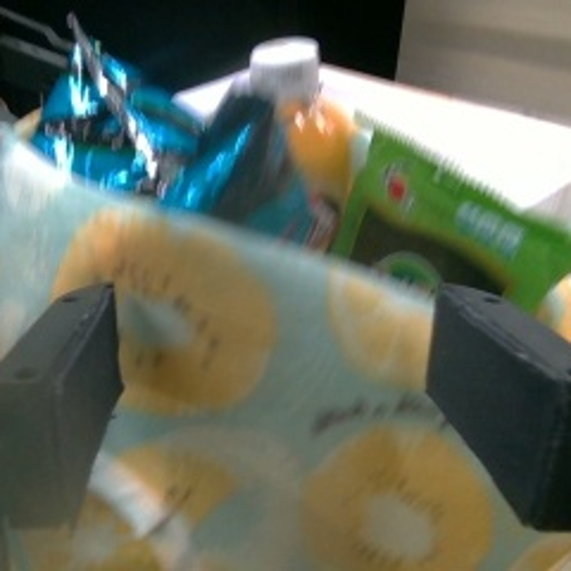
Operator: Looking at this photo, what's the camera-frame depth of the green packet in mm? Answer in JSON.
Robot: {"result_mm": 206}
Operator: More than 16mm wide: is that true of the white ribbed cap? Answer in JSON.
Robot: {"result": true}
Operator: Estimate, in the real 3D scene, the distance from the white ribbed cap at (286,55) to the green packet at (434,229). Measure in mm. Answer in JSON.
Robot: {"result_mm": 96}
